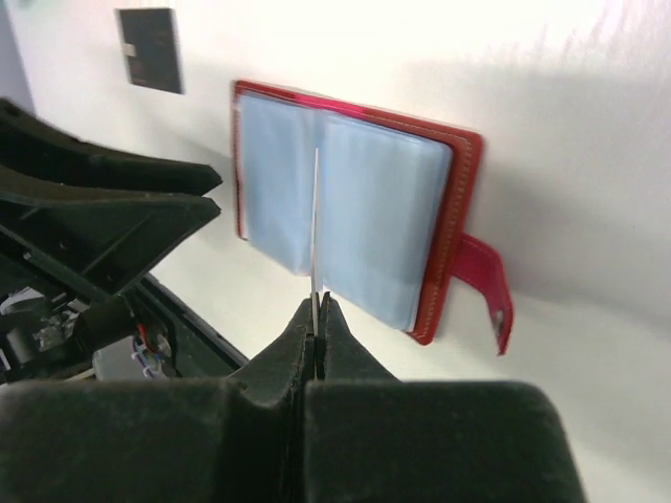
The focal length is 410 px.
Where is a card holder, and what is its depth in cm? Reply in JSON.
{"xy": [396, 173], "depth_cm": 17.9}
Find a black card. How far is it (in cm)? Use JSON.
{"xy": [148, 28], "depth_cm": 29.3}
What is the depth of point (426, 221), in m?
0.178
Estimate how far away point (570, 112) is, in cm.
13.4
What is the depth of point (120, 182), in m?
0.241
